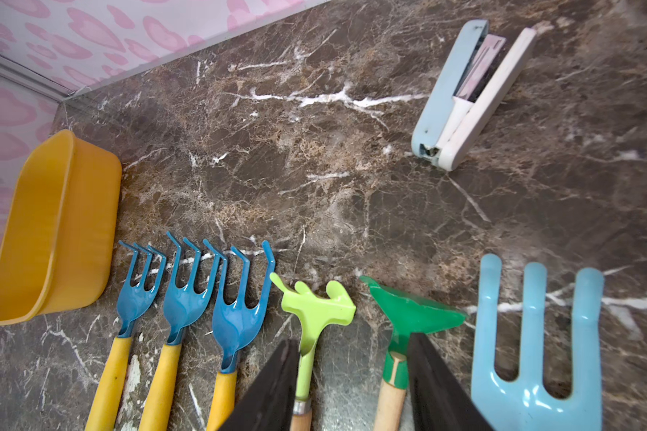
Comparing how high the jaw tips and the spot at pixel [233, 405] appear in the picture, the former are higher.
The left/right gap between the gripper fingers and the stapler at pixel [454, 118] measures 7.3 centimeters to the right.
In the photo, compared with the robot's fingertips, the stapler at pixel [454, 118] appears higher.
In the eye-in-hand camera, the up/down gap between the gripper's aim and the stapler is 6.6 centimeters up.
